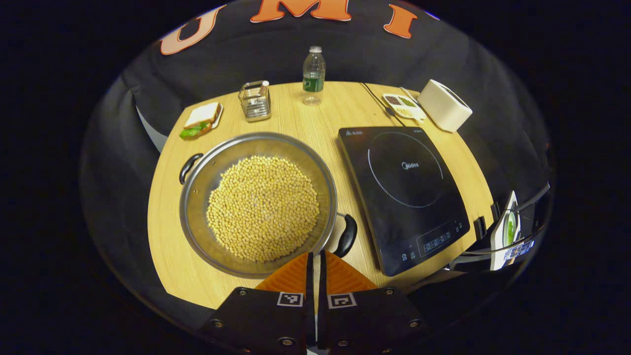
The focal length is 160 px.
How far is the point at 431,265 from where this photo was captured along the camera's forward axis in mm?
200

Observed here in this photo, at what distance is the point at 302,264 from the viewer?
4.31 inches

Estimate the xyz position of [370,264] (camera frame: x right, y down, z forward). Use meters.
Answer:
(0.095, 0.166, 0.218)

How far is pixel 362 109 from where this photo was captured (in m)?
0.41

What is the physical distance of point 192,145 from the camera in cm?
32.9

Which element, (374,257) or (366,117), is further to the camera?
(366,117)

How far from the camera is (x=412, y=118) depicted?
1.320 feet

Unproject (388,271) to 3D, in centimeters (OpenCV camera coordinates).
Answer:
(10.8, 15.6, 17.4)

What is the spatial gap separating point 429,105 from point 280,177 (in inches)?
22.50

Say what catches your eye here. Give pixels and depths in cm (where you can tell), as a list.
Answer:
- plate (217,120): 35.1 cm
- wire holder (255,101)
- power cord (377,101)
- black induction cooktop (404,192): 23.6 cm
- wooden table (167,246)
- water bottle (313,74)

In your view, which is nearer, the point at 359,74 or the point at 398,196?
the point at 398,196

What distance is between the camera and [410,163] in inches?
10.31

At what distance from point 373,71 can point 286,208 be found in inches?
23.58

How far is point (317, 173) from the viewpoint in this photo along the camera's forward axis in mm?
228

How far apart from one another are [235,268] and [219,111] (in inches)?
17.80

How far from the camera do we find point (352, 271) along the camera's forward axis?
3.76 inches

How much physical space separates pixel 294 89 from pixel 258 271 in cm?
55.5
